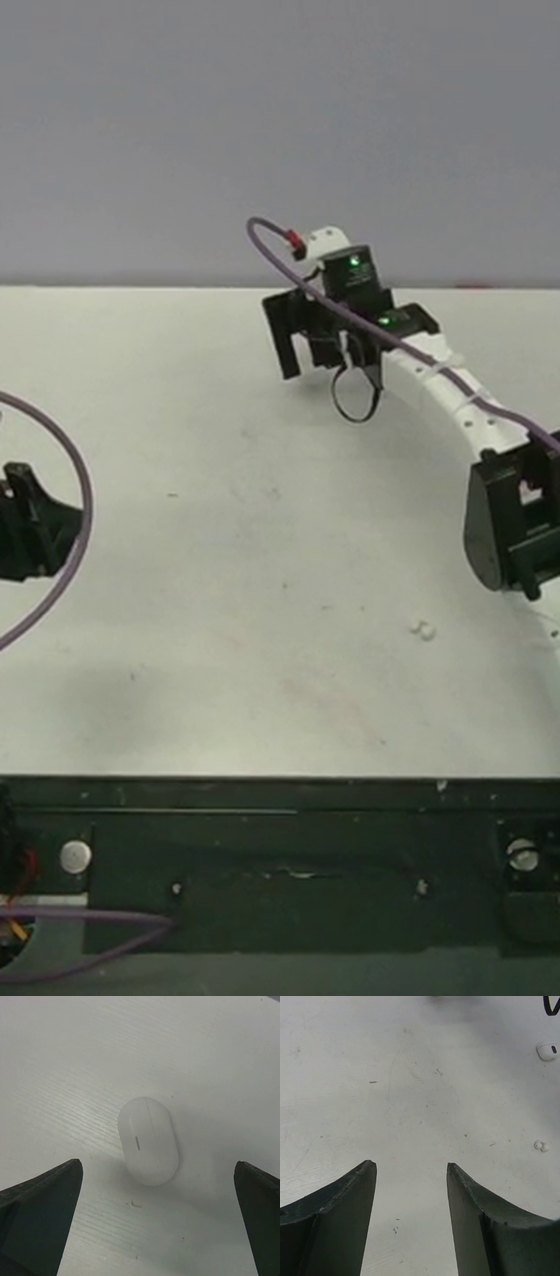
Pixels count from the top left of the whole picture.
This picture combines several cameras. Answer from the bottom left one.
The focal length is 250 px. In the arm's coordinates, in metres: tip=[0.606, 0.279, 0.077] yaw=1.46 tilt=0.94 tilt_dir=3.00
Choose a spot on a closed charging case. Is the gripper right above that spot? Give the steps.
Closed charging case: at (148, 1140)
Spot straight below the gripper: (156, 1163)
Offset right in the image ~ -0.005 m
Offset up in the image ~ 0.017 m
Image right, in the arm's axes = (cos(yaw), sin(yaw)) = (cos(1.46), sin(1.46)) = (0.111, 0.994)
Image up, in the arm's axes = (-sin(yaw), cos(yaw)) = (-0.994, 0.111)
Move = offset right * image right + offset up * image up = -0.005 * (0.111, 0.994) + 0.017 * (-0.994, 0.111) = (-0.017, -0.003) m
New position = tip + move = (0.606, 0.279) + (-0.017, -0.003) = (0.589, 0.276) m
Length of the move = sqrt((-0.017)**2 + (-0.003)**2) = 0.017 m
Lined up (within 0.02 m)? 0.017 < 0.02, so yes
